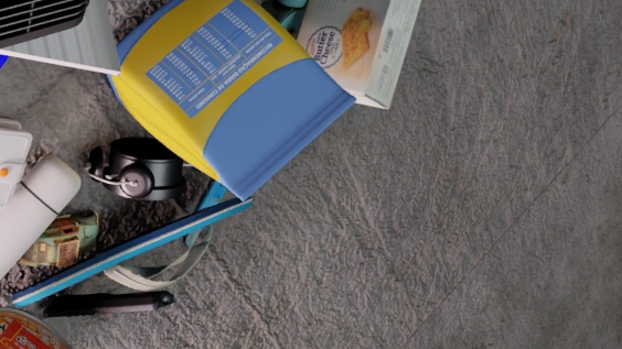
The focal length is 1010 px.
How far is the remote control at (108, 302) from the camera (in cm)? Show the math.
Edges: (45, 306), (175, 300)
Real size across the view ≈ 14.3 cm
Size in the image = √((175 − 45)² + (306 − 300)²) = 130 px
Depth = focal length × real size ÷ size in the image = 1010 × 14.3 ÷ 130 = 111.1 cm
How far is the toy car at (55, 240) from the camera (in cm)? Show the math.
Edges: (19, 263), (98, 215)
Real size across the view ≈ 9.9 cm
Size in the image = √((98 − 19)² + (263 − 215)²) = 92 px
Depth = focal length × real size ÷ size in the image = 1010 × 9.9 ÷ 92 = 108.7 cm
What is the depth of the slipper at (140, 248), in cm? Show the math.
Edges: (10, 303), (249, 199)
Real size across the view ≈ 29.0 cm
Size in the image = √((249 − 10)² + (303 − 199)²) = 261 px
Depth = focal length × real size ÷ size in the image = 1010 × 29.0 ÷ 261 = 112.2 cm
